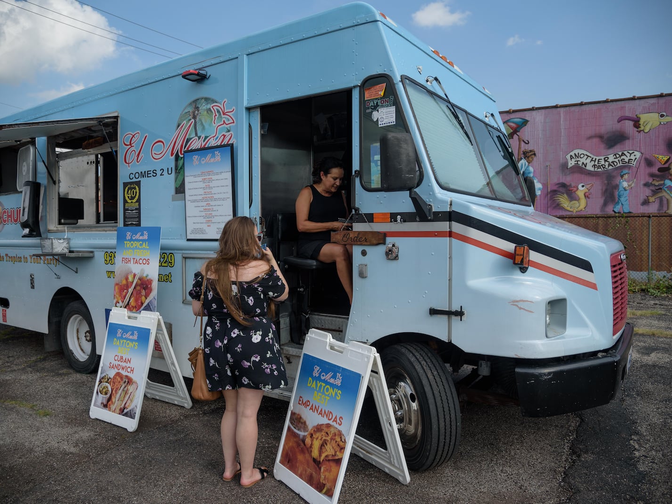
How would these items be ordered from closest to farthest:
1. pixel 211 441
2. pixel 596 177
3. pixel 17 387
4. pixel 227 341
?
pixel 227 341 < pixel 211 441 < pixel 17 387 < pixel 596 177

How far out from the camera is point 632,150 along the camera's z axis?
14.8 meters

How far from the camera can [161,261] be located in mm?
5050

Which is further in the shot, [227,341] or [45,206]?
[45,206]

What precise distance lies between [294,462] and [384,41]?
2.87m

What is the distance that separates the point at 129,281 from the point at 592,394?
13.6ft

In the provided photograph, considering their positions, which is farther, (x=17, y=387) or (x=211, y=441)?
(x=17, y=387)

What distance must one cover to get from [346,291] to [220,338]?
4.25 ft

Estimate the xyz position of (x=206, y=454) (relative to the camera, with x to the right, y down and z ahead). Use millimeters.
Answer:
(-956, 1501, 3815)

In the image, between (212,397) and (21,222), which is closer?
(212,397)

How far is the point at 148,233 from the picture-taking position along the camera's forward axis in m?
4.90

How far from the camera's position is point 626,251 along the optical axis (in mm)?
11972

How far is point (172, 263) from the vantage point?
494cm

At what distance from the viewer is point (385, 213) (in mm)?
3551

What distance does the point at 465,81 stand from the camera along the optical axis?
4.72m

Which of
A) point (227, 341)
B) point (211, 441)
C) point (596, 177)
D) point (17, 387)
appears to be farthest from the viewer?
point (596, 177)

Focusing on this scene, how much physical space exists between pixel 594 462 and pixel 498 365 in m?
1.02

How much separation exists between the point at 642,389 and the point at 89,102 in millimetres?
6665

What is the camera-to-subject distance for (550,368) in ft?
10.1

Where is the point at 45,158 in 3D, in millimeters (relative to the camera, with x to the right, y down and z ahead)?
(-3473, -1115, 6171)

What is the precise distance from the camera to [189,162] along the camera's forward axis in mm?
4759

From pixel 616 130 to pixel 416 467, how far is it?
14.5m

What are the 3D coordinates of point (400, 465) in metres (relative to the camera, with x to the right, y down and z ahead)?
(0.41, 1.35, 3.25)
